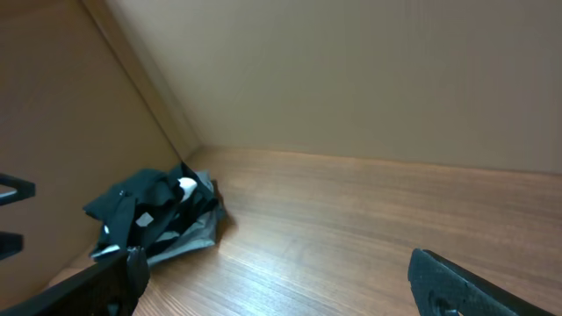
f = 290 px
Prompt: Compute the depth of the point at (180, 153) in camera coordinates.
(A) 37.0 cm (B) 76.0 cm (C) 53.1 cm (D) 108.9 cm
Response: (D)

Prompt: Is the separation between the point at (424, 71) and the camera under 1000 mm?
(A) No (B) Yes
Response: (B)

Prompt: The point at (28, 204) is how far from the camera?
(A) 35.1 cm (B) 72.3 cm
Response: (B)

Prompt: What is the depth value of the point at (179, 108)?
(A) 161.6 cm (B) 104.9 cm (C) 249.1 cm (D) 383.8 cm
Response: (B)

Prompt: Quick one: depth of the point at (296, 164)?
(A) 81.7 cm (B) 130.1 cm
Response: (A)

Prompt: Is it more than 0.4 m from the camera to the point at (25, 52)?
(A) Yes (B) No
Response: (A)

